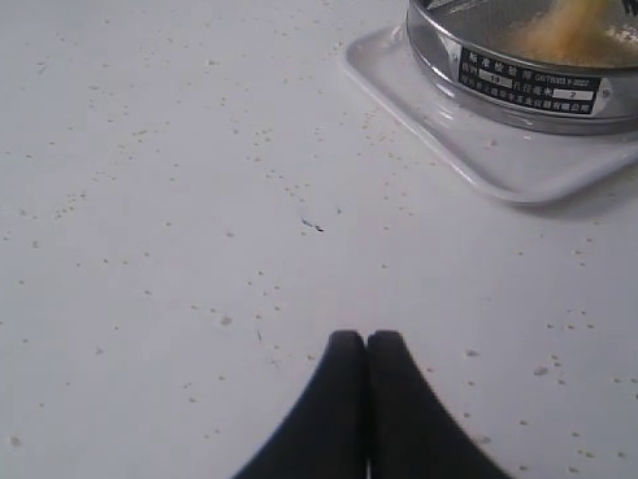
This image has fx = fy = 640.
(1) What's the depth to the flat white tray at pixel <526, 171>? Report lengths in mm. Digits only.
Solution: 333
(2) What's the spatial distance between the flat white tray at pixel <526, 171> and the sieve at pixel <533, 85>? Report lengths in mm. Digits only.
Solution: 46
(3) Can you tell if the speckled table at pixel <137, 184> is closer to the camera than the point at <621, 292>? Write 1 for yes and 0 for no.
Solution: 0
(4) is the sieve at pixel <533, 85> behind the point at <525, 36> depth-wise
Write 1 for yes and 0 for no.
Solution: 0
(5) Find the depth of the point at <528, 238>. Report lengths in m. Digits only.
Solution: 0.304
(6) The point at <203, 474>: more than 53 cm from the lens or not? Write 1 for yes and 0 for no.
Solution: 0
